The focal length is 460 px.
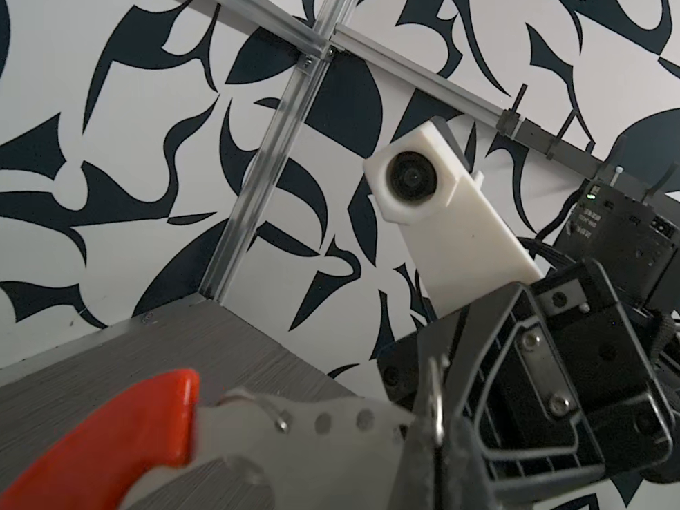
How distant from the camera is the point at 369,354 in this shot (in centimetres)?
80.5

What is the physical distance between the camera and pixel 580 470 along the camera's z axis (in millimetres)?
143

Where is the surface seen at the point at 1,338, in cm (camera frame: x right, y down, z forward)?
(-32.3, 7.0, 55.6)

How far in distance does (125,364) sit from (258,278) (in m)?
0.270

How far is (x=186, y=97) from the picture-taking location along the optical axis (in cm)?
58.9

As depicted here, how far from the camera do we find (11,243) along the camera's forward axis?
1.667 ft

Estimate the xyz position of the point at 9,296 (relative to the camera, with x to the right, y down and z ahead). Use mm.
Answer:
(-310, 31, 539)

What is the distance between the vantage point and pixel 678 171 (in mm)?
585

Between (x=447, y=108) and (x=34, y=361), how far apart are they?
1.927 feet

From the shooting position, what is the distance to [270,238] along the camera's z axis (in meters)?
0.836

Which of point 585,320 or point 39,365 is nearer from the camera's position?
point 585,320

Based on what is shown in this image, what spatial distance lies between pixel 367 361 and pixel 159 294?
1.086 ft

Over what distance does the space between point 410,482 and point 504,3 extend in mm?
723

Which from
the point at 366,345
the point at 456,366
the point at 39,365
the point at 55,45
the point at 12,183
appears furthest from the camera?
the point at 366,345

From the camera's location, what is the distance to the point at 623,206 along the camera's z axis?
0.215 meters

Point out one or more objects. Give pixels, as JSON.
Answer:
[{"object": "keyring", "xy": [282, 425]}]

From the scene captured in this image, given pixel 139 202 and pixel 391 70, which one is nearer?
pixel 139 202

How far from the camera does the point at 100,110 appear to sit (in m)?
0.503
